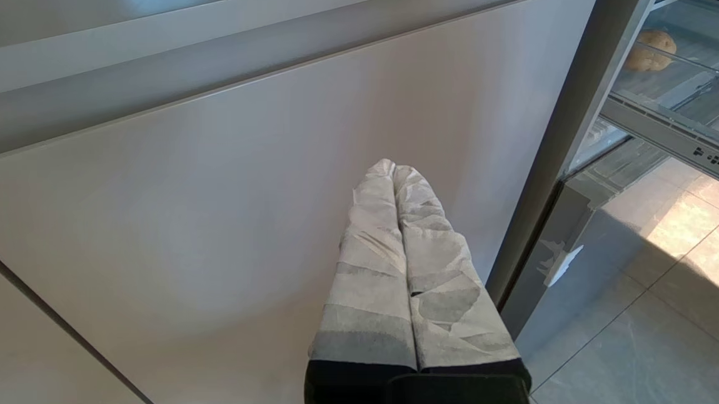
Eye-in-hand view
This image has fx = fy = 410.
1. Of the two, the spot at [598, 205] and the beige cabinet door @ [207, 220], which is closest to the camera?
beige cabinet door @ [207, 220]
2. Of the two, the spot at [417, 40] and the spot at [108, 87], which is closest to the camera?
spot at [108, 87]
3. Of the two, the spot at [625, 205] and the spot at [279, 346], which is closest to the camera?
spot at [279, 346]
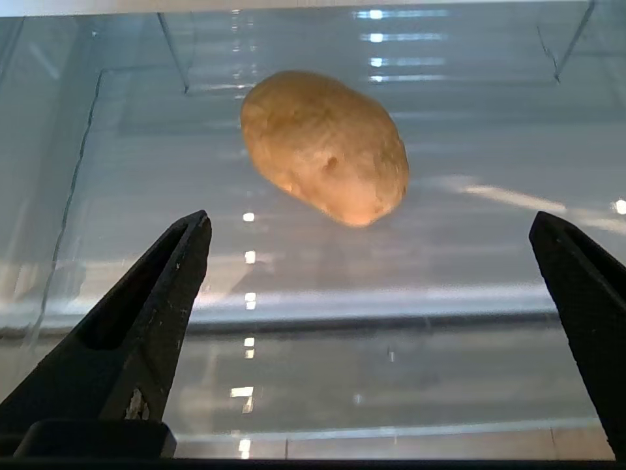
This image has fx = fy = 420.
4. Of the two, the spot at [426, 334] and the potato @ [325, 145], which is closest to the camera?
potato @ [325, 145]
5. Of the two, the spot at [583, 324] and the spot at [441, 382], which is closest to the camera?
spot at [583, 324]
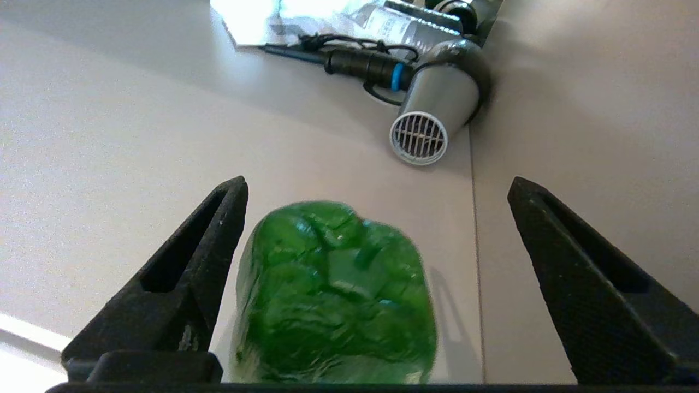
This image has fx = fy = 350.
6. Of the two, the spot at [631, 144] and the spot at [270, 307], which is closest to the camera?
spot at [270, 307]
